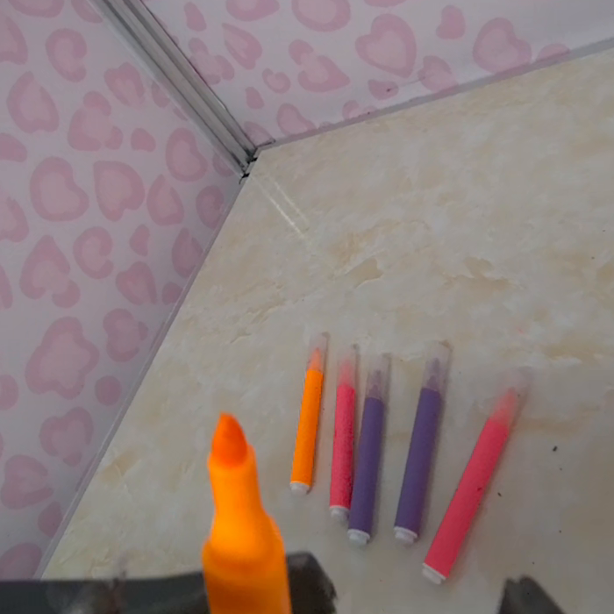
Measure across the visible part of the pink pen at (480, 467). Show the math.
True size ≈ 14.0 cm
Opposite edges: (431, 580), (523, 370)
Size in the image = √((523 - 431)² + (580 - 370)²) = 229 px
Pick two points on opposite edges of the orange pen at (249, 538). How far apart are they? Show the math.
True size ≈ 1.3 cm
Opposite edges: (206, 543), (280, 535)
Size in the image = √((280 - 206)² + (543 - 535)²) = 74 px
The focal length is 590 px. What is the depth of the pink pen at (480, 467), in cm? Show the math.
Distance = focal length · true size / size in the image = 590 · 14.0 / 229 = 36.1 cm
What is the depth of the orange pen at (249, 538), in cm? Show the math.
Distance = focal length · true size / size in the image = 590 · 1.3 / 74 = 10.4 cm
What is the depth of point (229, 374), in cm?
58.3
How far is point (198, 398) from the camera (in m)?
0.589
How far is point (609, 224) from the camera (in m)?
0.425
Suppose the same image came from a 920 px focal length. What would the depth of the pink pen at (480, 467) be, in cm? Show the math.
Distance = focal length · true size / size in the image = 920 · 14.0 / 229 = 56.2 cm
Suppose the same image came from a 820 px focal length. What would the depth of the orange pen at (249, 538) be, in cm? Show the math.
Distance = focal length · true size / size in the image = 820 · 1.3 / 74 = 14.4 cm
